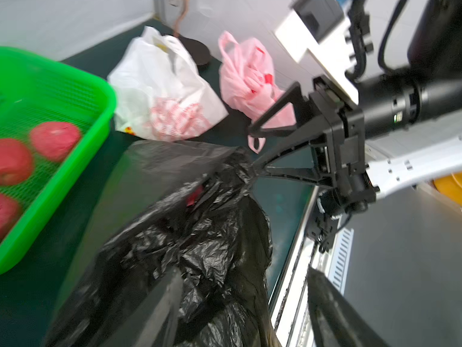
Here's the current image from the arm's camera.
Please estimate the fingertips' distance from the green basket at [105, 95]. Answer: 44.1 centimeters.
